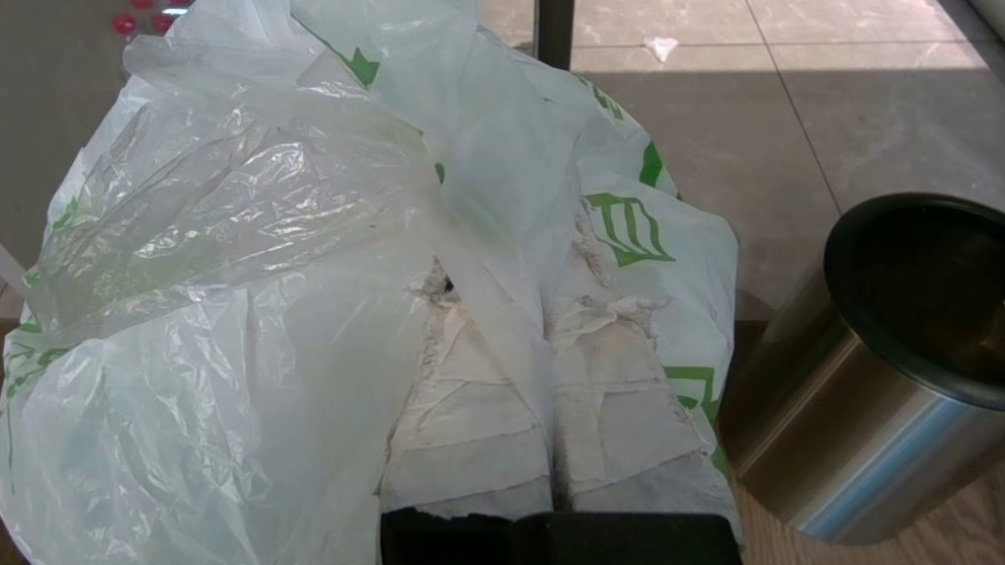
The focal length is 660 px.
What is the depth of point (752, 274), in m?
0.91
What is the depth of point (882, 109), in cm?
112.4
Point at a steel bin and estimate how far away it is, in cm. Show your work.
Location: (917, 372)
Edges: (826, 244), (981, 472)
Apparent span = √((981 - 826)² + (472 - 244)²) = 276 px
Physical span ≈ 22.4 cm
Depth = focal length · physical span / apparent span = 660 · 22.4 / 276 = 53.6 cm
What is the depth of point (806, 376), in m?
0.60
